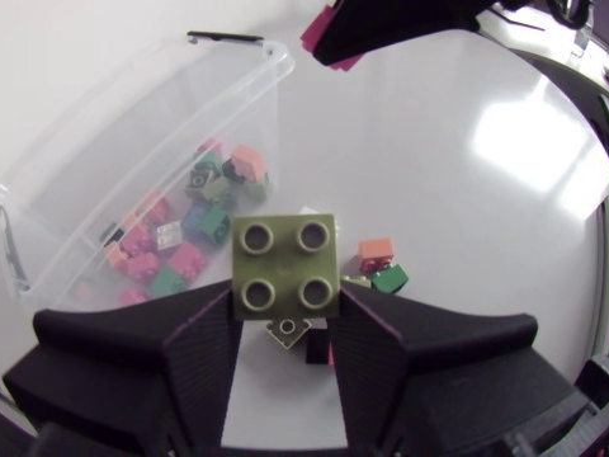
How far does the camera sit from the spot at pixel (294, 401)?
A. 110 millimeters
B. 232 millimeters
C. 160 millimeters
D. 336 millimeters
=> B
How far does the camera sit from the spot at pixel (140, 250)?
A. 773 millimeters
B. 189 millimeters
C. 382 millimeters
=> B
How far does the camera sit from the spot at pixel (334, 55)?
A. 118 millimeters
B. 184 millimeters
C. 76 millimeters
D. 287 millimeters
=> A
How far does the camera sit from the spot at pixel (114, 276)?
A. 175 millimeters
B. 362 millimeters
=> A
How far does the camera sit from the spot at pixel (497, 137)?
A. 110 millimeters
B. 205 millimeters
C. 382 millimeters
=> C
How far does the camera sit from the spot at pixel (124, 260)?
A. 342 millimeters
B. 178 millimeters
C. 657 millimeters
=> B
